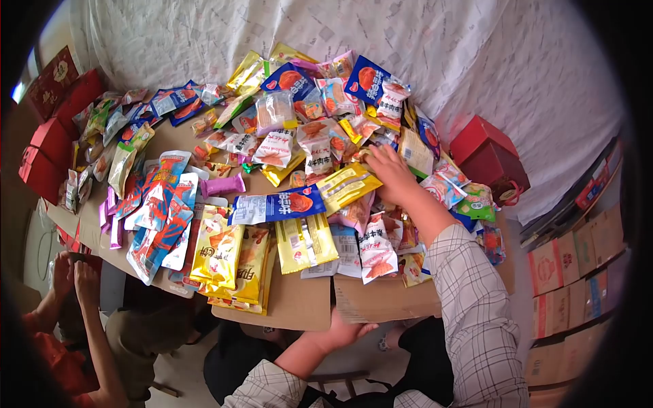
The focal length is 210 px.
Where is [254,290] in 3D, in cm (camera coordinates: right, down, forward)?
(-10.9, 16.2, 32.2)

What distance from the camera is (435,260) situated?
290mm

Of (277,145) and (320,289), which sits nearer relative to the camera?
(320,289)

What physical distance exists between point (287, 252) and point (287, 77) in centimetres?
41.1

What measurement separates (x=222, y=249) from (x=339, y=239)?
0.220 metres

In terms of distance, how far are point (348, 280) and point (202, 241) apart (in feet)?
0.972

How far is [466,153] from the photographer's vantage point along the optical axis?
2.000ft

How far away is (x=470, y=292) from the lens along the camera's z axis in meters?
0.208

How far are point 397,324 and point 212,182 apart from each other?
0.855 metres

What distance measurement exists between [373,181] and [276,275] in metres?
0.258

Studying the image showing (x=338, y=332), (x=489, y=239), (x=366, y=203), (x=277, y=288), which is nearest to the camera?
(x=338, y=332)

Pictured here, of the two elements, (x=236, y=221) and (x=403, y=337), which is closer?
(x=236, y=221)

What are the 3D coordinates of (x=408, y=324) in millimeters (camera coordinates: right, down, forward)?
(418, 594, 763)

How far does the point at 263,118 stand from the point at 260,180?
14.2cm

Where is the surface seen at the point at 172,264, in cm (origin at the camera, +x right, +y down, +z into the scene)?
(-28.2, 13.3, 31.9)

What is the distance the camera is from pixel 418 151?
50.3 centimetres

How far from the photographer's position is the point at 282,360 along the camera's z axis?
10.94 inches

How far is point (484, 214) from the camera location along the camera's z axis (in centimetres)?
43.8

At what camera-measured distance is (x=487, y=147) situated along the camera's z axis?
50.6cm

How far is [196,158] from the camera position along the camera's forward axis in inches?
17.27

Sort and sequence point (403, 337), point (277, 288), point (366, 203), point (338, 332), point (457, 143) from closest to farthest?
point (338, 332) → point (277, 288) → point (366, 203) → point (403, 337) → point (457, 143)

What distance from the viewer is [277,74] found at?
17.96 inches
